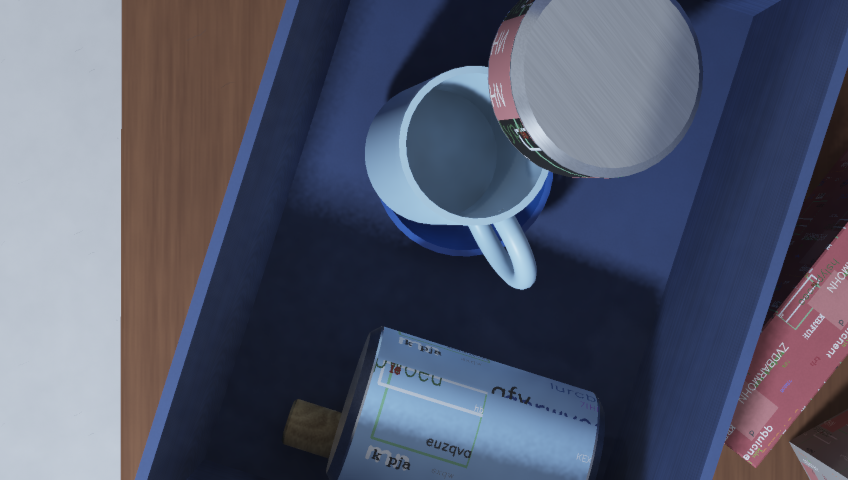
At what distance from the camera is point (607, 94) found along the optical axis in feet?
1.659

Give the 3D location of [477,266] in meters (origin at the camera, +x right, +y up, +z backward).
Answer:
(0.026, -0.013, -0.624)

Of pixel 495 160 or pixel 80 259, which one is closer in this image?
pixel 495 160

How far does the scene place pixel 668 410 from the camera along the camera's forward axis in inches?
21.18

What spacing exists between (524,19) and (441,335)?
0.187 m

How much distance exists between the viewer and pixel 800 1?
1.760 ft

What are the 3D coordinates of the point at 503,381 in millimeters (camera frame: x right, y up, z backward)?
(35, -62, -552)

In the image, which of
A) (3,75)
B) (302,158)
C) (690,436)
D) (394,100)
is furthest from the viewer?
(3,75)

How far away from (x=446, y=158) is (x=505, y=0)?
0.284 feet

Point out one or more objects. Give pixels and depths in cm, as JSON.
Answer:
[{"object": "can", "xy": [460, 418], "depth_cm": 53.6}]

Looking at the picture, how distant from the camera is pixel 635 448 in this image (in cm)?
57.7

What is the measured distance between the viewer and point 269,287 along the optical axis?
0.624 meters

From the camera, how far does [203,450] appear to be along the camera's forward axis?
61.0 centimetres

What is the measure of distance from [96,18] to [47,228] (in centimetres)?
21.0

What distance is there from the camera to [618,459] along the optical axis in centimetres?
60.5

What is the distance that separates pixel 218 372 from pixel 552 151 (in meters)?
0.185

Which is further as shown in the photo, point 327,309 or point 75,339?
point 75,339

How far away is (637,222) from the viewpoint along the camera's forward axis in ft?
2.045
